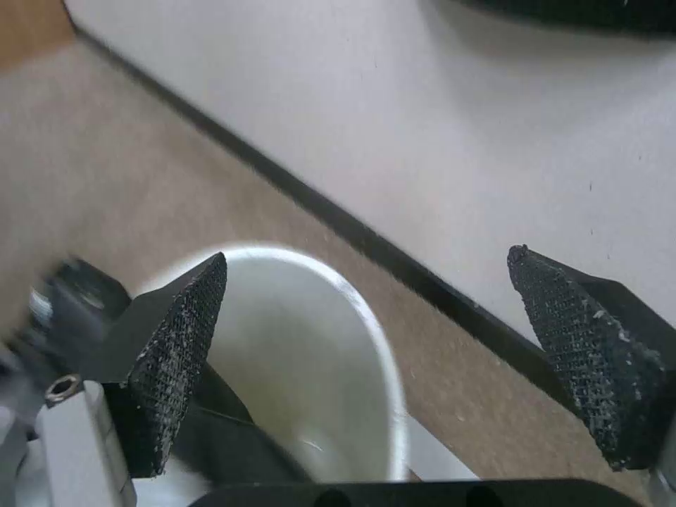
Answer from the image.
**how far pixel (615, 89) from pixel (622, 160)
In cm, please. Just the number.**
5.5

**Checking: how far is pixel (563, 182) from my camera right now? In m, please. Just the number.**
0.370

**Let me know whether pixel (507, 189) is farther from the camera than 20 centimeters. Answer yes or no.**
Yes

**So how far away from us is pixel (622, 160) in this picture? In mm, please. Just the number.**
324

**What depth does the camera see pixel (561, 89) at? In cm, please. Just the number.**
33.2

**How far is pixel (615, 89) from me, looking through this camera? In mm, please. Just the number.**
302

